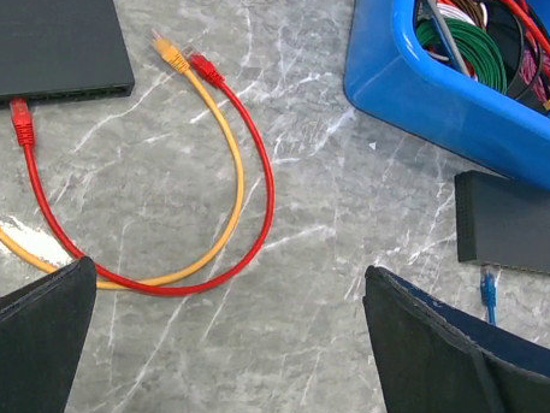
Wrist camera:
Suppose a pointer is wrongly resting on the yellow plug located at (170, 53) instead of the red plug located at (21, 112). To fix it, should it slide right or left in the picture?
Left.
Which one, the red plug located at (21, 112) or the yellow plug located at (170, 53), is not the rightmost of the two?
The red plug.
